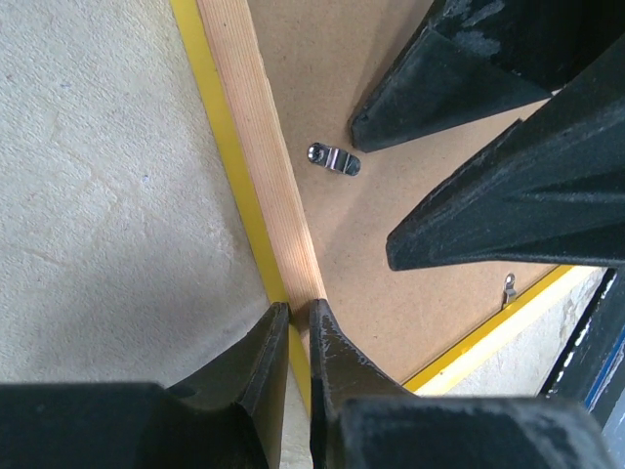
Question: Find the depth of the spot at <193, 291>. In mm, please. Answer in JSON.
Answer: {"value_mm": 145}

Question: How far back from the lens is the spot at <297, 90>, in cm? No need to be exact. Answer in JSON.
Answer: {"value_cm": 14}

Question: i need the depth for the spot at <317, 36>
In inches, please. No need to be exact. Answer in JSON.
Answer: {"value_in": 6}

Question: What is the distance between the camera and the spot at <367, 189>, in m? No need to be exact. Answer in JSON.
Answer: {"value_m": 0.16}

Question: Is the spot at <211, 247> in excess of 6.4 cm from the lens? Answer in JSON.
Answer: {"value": true}

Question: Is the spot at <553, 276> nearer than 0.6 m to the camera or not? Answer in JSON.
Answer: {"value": true}

